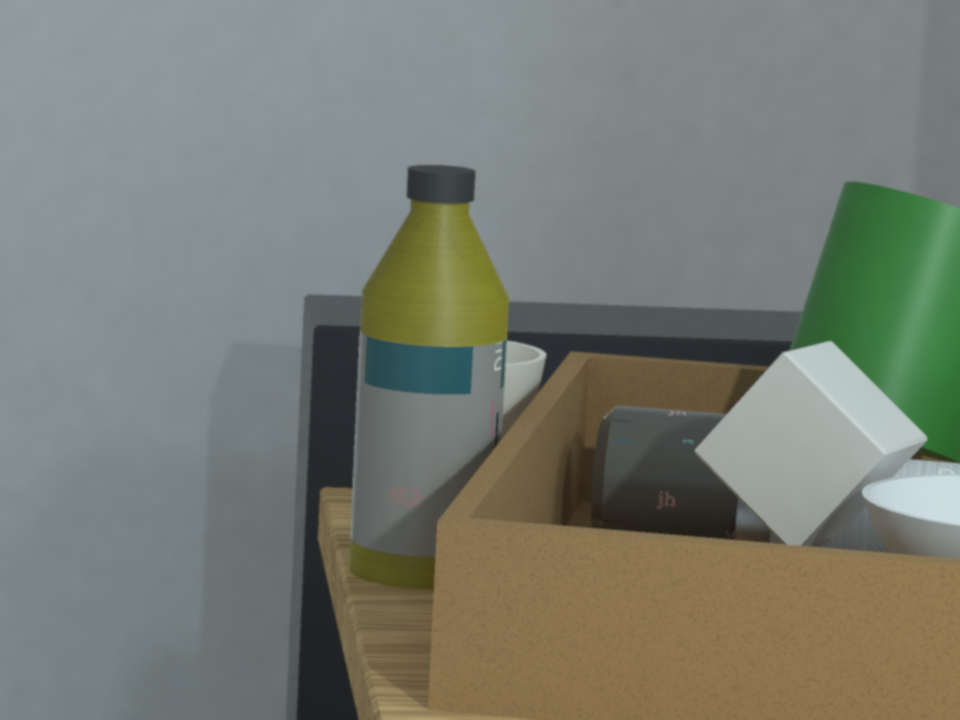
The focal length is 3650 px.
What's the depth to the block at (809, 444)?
Close to 151 centimeters.
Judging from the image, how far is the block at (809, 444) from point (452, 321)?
Just about 18 centimeters.
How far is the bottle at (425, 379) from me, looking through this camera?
The depth is 159 centimeters.
